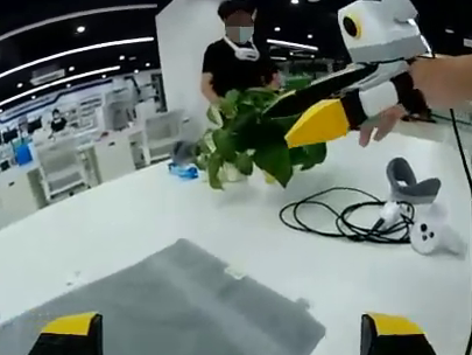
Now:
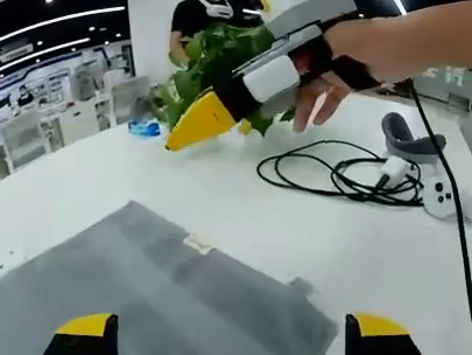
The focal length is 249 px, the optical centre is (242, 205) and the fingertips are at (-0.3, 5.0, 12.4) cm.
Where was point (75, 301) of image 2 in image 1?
[141, 311]
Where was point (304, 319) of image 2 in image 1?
[303, 324]
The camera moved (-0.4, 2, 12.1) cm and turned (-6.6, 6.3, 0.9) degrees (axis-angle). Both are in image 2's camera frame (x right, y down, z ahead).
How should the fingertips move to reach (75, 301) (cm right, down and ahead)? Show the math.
Same point in image 1: (141, 311)
Lens distortion: too large to triangulate
Depth ≈ 21.1 cm
Right of the camera ≈ -18.2 cm
Down from the camera ≈ 10.5 cm
Offset = (right, down, depth) - fingertips = (-18.2, 10.5, 21.1) - (-0.3, 5.0, 12.4) = (-17.9, 5.5, 8.7) cm
Between the fingers? no
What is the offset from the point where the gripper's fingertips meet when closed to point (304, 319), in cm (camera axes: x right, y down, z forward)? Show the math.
Same point in image 1: (303, 324)
Lens distortion: too large to triangulate
Depth ≈ 19.9 cm
Right of the camera ≈ 5.6 cm
Down from the camera ≈ 10.1 cm
Offset = (right, down, depth) - fingertips = (5.6, 10.1, 19.9) - (-0.3, 5.0, 12.4) = (5.9, 5.1, 7.5) cm
Between the fingers? no
